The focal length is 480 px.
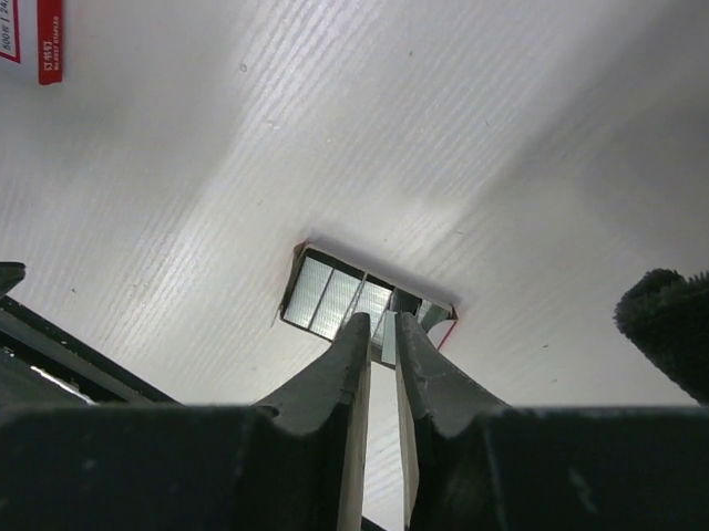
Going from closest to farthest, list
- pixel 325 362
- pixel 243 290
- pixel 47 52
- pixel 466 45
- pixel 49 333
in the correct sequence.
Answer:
pixel 325 362
pixel 466 45
pixel 47 52
pixel 243 290
pixel 49 333

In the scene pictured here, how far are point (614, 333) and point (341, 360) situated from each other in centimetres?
14.2

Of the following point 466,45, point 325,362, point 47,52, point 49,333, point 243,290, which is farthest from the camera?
point 49,333

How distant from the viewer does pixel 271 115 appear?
178 mm

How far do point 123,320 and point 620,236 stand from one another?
235 mm

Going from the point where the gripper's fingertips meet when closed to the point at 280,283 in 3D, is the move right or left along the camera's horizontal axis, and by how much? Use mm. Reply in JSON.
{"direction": "left", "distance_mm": 41}

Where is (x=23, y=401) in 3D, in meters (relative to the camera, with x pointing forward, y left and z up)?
(0.307, 0.203, -0.084)

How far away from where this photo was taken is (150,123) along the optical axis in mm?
192

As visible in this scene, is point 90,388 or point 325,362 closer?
point 325,362

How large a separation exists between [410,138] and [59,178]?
0.15 metres

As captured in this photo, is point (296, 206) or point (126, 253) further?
point (126, 253)

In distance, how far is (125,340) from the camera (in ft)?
0.86

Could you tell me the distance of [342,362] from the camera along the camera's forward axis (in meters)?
0.10

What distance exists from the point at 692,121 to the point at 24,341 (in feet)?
1.11

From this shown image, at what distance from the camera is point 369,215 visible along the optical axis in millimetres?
190

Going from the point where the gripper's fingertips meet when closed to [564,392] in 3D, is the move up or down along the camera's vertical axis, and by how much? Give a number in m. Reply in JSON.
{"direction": "down", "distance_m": 0.041}

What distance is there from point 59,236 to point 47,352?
88mm

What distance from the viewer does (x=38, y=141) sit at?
208mm

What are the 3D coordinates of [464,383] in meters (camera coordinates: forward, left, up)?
(0.087, -0.021, -0.022)

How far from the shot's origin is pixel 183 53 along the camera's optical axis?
6.86 inches

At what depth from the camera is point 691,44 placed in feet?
0.44

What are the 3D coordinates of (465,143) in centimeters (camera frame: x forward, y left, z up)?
(16.6, -3.9, 4.3)

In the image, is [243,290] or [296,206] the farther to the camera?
[243,290]

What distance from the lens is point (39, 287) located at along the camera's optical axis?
25.5 cm

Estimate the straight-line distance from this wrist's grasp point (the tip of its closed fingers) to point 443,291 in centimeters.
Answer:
5.9

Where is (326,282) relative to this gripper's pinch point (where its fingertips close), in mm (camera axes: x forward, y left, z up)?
(53, 20, 10)

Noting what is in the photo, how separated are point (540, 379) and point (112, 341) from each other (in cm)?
22.0
